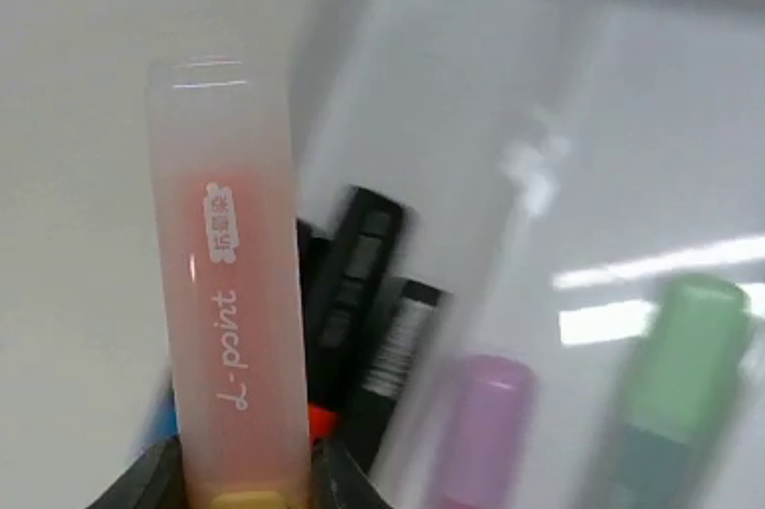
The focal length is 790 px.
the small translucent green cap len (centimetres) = 4.5
